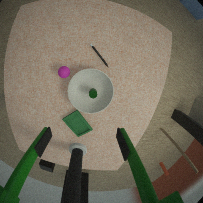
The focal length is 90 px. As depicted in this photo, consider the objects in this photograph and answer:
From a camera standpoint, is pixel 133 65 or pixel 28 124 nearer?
pixel 133 65

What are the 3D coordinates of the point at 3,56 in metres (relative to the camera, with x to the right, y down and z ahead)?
(-1.555, -0.744, 0.677)

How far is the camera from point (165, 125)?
1445 mm

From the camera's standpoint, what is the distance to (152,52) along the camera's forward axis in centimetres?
28.0

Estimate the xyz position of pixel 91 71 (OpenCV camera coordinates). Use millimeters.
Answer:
(-28, -93, 266)

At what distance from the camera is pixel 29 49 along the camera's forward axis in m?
0.22

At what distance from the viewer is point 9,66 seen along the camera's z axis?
0.22 metres

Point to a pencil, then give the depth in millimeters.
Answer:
(99, 55), 265 millimeters

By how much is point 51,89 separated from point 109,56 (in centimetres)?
23.4

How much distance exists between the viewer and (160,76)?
1.042ft

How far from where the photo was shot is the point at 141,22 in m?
0.23

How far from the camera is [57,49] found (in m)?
0.24

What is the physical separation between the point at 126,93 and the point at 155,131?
157.4cm

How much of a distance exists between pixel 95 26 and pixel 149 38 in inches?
8.23

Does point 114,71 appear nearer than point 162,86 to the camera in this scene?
Yes

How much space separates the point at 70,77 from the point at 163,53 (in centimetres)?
38.6

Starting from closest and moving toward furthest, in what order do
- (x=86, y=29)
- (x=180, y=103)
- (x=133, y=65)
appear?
(x=86, y=29) → (x=133, y=65) → (x=180, y=103)

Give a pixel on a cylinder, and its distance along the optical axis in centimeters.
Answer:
[93,93], 27.8 centimeters

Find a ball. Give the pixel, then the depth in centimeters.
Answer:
(63,72), 24.1 centimeters

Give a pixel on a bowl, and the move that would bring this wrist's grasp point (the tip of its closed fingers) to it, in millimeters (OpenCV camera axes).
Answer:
(82, 89), offset (-43, -77, 209)

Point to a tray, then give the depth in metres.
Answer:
(77,123), 0.346 metres

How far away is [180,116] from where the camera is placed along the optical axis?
1.17 meters
